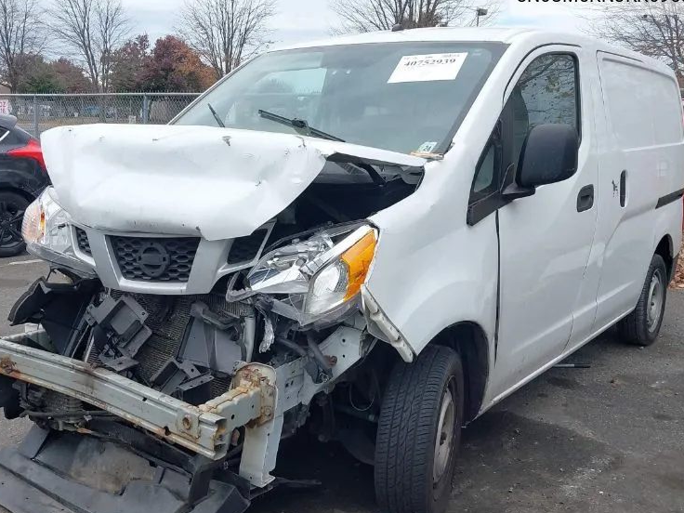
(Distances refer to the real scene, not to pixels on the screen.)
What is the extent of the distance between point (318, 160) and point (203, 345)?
2.70ft

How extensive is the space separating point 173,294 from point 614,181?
293 centimetres

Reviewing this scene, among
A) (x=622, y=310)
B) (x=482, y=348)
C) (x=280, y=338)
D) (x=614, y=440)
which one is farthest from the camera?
(x=622, y=310)

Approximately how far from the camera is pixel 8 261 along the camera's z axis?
8561 millimetres

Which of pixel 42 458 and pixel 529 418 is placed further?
pixel 529 418

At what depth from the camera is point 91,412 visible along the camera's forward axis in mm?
3042

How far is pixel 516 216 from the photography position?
3.59 m

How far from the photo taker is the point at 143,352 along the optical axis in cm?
303

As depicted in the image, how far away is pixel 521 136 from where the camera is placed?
377 cm

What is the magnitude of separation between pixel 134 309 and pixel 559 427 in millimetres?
2578

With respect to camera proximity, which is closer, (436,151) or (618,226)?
(436,151)

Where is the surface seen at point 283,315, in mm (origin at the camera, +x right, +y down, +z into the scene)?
(-202, 205, 2690)

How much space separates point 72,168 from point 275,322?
1.02 meters

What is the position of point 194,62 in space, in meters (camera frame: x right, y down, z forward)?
(-6.74, -8.87, 35.53)

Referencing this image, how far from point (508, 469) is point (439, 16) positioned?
23.4 metres

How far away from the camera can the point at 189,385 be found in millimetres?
2865

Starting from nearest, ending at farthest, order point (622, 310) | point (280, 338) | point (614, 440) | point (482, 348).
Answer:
point (280, 338) → point (482, 348) → point (614, 440) → point (622, 310)

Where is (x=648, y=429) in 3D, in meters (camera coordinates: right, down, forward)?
(1.75, 0.99, 4.45)

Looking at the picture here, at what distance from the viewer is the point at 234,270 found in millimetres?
2776

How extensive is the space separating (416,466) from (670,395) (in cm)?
278

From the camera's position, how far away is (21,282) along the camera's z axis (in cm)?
746

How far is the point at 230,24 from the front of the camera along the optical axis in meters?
33.1
